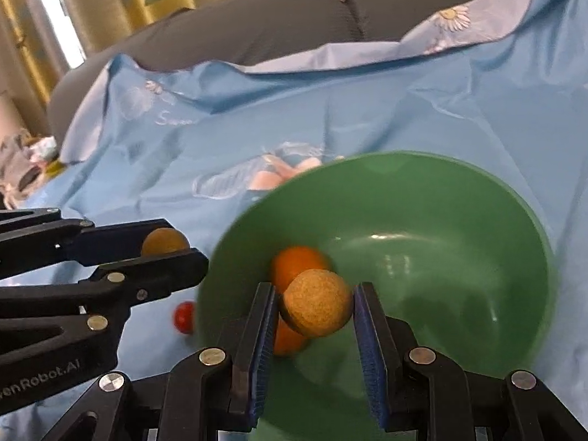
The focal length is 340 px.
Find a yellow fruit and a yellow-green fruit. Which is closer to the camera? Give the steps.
Yellow fruit: at (166, 240), depth: about 15.1 cm
Yellow-green fruit: at (316, 308), depth: about 11.0 cm
Comparison: 11.0 < 15.1
Answer: yellow-green fruit
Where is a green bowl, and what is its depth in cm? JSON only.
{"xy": [454, 253], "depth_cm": 23.9}
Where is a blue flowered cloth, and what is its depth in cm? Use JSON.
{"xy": [577, 103], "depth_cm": 37.5}
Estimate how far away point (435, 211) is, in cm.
24.6
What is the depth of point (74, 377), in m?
0.068
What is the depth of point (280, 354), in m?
0.212
